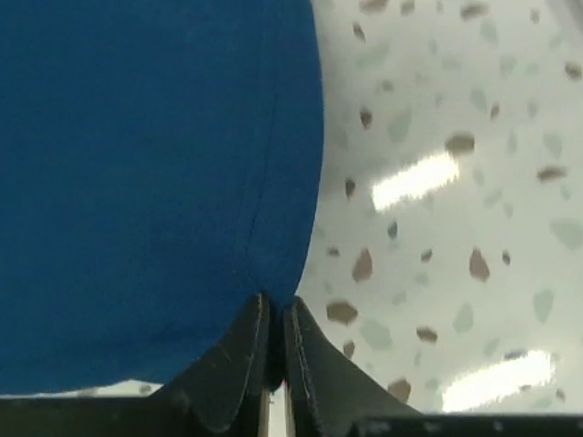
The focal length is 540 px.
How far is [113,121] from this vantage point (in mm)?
314

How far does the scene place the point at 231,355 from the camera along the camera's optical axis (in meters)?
0.097

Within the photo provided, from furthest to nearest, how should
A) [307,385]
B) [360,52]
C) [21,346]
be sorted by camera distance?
[360,52] → [21,346] → [307,385]

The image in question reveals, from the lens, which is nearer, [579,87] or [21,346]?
[21,346]

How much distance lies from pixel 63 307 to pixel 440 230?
23.3 cm

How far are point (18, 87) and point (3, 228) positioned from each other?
0.306 feet

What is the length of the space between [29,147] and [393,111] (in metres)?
0.231

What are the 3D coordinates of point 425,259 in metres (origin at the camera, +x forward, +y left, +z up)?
(0.357, -0.088, -0.027)

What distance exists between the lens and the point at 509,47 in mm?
358

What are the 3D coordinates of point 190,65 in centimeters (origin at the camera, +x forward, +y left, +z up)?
(32.8, 6.1, 9.2)

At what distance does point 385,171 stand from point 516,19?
129 millimetres

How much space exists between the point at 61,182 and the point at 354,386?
26.2 centimetres

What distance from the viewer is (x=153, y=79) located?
0.324 metres

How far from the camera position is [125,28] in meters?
0.337

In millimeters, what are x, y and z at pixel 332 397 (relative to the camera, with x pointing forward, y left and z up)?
(78, -6, -26)

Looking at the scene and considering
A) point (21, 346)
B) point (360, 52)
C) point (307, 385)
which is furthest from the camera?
point (360, 52)

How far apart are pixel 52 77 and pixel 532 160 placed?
0.998ft

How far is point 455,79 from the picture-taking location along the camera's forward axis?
0.363 m

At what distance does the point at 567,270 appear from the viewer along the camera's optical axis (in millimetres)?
339

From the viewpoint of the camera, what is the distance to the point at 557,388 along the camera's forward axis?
13.16 inches

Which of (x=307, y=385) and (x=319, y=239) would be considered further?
(x=319, y=239)

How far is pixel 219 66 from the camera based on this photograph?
327 mm
